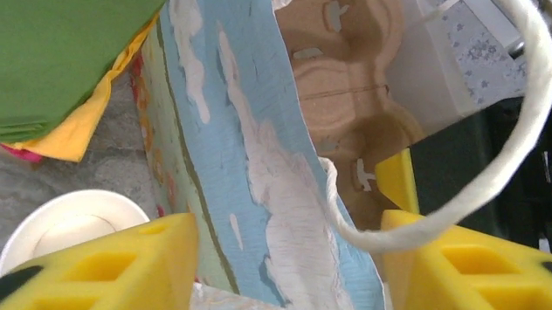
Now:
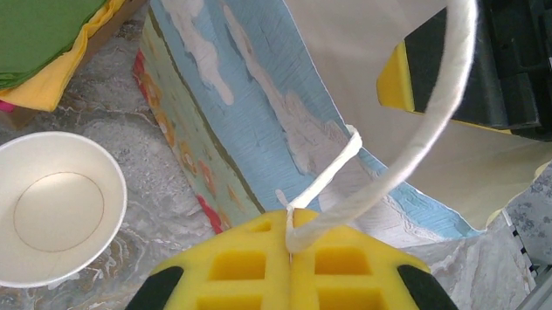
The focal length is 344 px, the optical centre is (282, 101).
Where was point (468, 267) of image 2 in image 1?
hidden
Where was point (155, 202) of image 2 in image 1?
hidden
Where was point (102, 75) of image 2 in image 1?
[114, 112]
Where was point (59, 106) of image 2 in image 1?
hidden
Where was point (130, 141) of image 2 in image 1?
[141, 177]
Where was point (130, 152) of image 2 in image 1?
[141, 189]
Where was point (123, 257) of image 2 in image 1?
hidden
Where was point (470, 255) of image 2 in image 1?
hidden
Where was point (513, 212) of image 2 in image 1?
hidden
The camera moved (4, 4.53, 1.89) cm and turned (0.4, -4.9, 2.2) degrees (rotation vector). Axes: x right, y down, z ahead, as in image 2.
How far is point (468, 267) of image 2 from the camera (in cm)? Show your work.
Same point in image 1: hidden, so can't triangulate
Depth ≈ 47.9 cm
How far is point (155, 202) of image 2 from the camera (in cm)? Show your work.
Same point in image 1: hidden, so can't triangulate
Depth ≈ 32.6 cm
